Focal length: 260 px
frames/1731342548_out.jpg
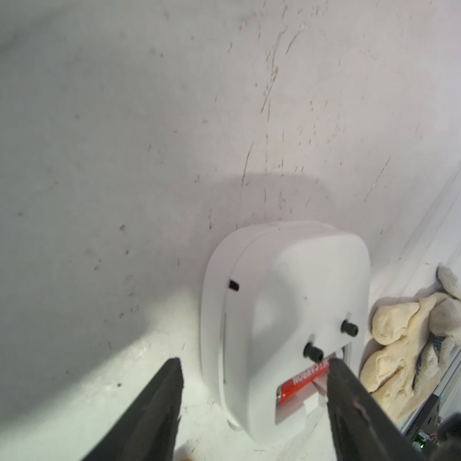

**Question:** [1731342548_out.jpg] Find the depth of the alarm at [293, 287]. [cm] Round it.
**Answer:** 11 centimeters, roughly.

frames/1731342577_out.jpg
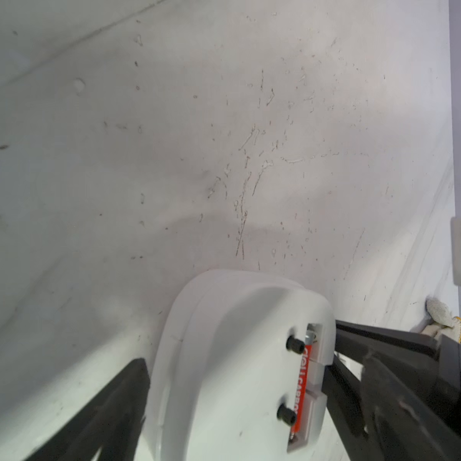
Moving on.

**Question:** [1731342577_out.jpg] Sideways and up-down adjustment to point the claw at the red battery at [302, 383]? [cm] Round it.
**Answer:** Roughly 2 centimeters right and 4 centimeters down.

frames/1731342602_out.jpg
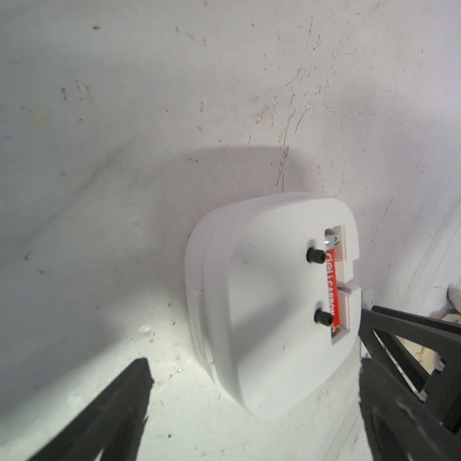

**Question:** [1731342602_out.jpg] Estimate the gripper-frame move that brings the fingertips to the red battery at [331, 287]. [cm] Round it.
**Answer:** To get to the red battery at [331, 287]: 4 centimeters right, 0 centimeters up and 5 centimeters forward.

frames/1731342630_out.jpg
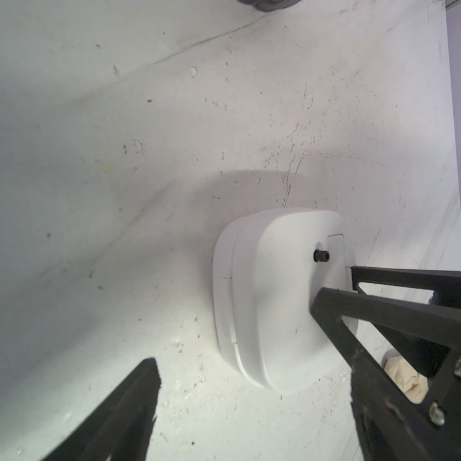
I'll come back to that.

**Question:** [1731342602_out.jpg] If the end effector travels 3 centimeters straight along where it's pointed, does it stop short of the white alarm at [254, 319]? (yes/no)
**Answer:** no

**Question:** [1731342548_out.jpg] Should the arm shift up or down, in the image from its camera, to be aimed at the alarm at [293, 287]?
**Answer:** It's up.

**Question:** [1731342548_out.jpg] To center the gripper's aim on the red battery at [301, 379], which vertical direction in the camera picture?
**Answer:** It's down.

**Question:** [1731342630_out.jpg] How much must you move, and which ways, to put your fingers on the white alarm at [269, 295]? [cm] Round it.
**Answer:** 1 centimeter right, 0 centimeters up and 4 centimeters forward to reach the white alarm at [269, 295].

